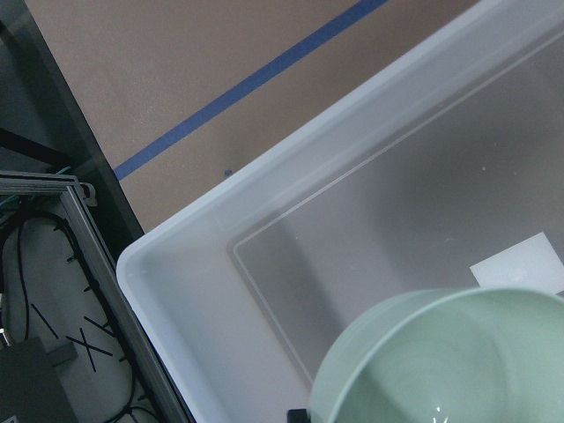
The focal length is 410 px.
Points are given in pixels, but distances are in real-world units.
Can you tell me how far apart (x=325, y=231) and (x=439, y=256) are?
0.072m

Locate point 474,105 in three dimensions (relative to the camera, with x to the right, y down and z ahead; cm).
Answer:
(11.5, -6.5, 24.5)

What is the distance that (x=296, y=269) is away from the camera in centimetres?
27.7

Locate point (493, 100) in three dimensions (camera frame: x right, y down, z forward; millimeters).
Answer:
(125, -67, 243)

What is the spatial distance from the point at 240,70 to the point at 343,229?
0.423 ft

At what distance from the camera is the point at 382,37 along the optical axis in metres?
0.257

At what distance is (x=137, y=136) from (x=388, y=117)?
0.589ft

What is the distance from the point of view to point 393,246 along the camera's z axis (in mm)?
261

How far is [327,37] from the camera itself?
0.264 metres

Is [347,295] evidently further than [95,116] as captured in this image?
No

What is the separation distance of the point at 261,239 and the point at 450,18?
18.2 centimetres

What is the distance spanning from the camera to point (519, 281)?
243 millimetres

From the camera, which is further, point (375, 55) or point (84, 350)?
point (84, 350)

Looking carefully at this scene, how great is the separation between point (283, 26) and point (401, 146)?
0.111 meters

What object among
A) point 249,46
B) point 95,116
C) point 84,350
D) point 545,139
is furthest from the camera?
point 84,350

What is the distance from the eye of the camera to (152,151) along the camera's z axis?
301 millimetres

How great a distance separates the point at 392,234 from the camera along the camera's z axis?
0.854 feet

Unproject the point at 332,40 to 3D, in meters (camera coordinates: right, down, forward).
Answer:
(0.032, -0.112, 0.264)

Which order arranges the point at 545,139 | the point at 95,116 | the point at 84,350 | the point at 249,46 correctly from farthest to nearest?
the point at 84,350 → the point at 95,116 → the point at 249,46 → the point at 545,139

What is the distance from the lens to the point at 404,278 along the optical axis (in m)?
0.259

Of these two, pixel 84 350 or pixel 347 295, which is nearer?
pixel 347 295

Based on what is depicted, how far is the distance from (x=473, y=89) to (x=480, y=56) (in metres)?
0.019

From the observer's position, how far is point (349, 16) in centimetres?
26.1
